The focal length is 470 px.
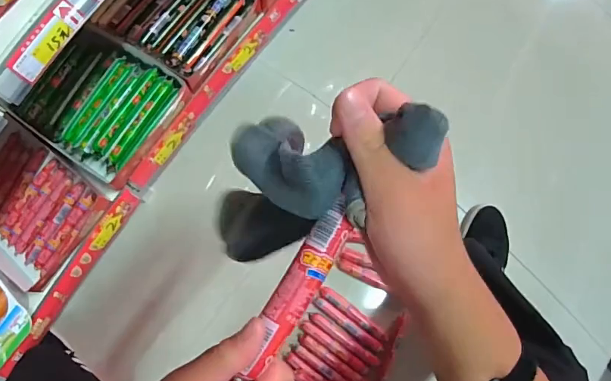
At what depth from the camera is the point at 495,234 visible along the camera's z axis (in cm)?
89.3

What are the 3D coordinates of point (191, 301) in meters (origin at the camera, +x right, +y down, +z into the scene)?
(-0.220, 0.215, 0.862)

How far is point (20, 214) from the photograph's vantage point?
67.7 cm

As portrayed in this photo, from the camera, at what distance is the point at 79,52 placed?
2.294 ft

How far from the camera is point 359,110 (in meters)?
0.25

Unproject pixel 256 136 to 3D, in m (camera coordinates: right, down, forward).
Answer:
(-0.032, -0.037, 0.313)

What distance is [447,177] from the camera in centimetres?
26.4

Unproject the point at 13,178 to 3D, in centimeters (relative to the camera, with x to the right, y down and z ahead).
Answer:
(-49.7, -3.7, 69.1)

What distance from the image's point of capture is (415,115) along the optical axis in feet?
0.75

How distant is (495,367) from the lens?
26.5cm

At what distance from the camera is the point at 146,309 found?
2.817ft

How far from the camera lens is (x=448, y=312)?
26.0 cm
